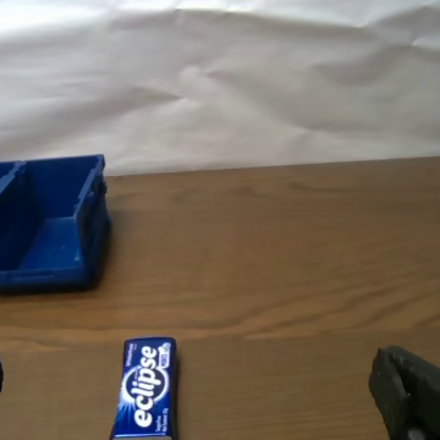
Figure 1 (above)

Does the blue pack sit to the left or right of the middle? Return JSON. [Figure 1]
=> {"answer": "left"}
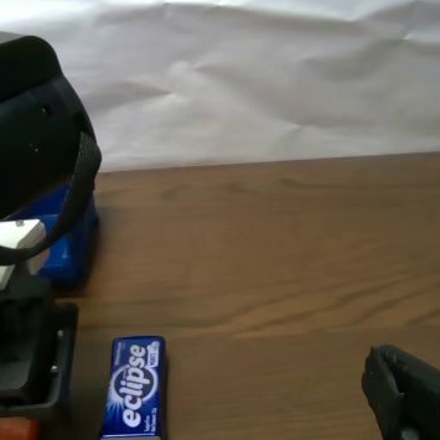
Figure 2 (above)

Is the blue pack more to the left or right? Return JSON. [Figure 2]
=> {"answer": "left"}
